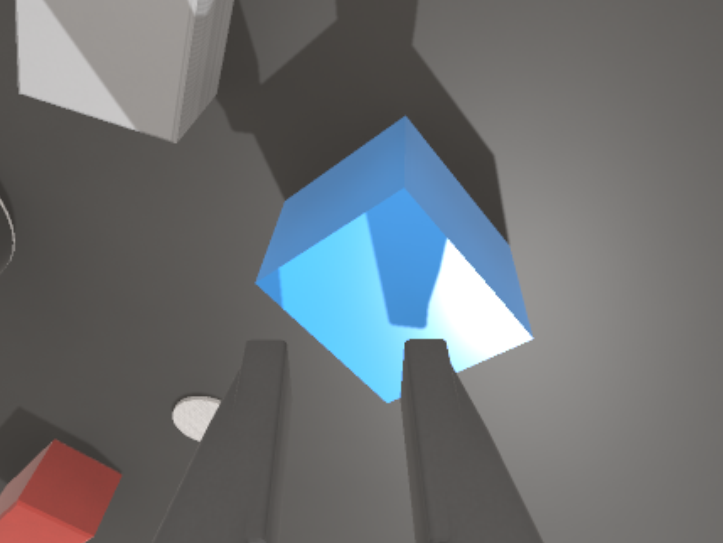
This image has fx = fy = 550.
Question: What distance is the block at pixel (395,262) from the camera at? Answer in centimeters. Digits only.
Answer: 11.3

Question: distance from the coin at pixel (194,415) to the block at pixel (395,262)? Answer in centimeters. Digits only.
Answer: 12.6

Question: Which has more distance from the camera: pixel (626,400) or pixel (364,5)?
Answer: pixel (626,400)

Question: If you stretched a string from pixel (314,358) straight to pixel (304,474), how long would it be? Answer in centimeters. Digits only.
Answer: 6.7

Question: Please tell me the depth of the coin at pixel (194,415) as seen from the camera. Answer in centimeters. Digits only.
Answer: 20.4

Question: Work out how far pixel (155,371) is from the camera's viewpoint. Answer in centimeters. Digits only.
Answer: 19.3

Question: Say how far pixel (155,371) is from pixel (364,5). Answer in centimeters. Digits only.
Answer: 14.1

